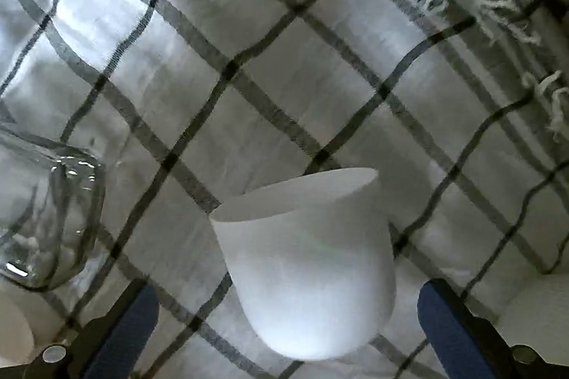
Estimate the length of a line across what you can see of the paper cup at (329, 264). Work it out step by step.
Actual size ≈ 5.9 cm
Edges: (236, 289), (391, 248)
Size in pixels = √((391 - 236)² + (289 - 248)²) = 160 px
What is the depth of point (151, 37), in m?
0.154
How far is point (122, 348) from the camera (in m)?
0.081
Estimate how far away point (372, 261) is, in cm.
11.5
